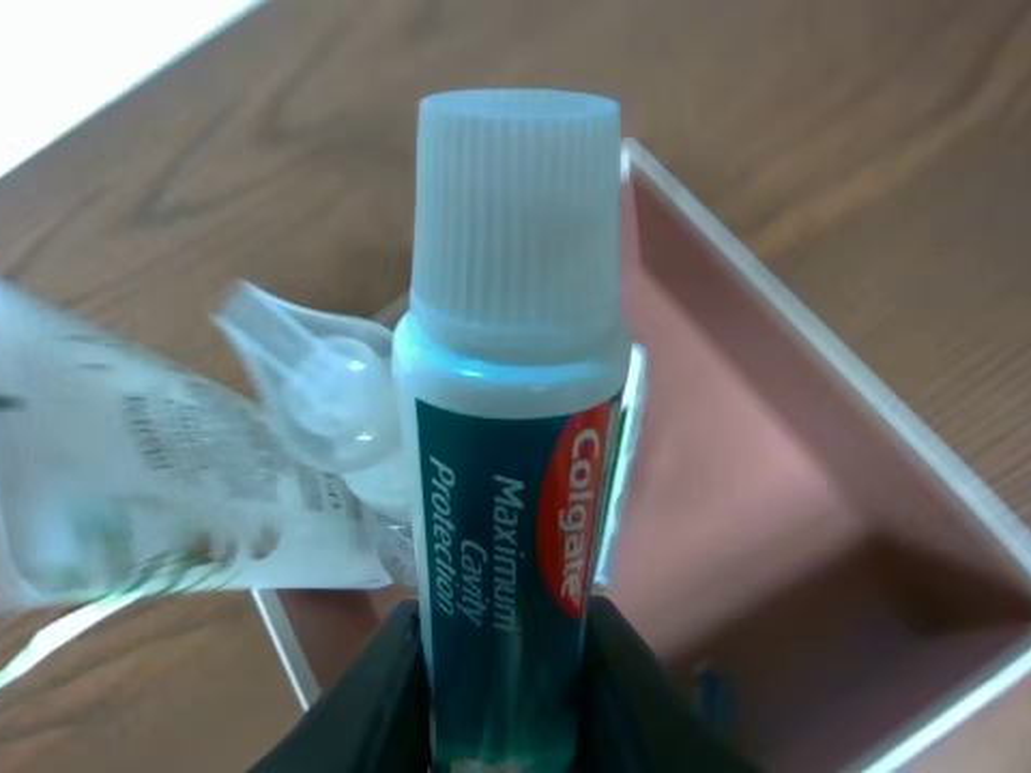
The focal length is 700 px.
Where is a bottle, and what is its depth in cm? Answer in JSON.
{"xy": [510, 336], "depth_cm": 6.0}
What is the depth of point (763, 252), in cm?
31.4
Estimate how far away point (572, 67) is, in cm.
37.3
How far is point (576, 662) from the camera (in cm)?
7.6
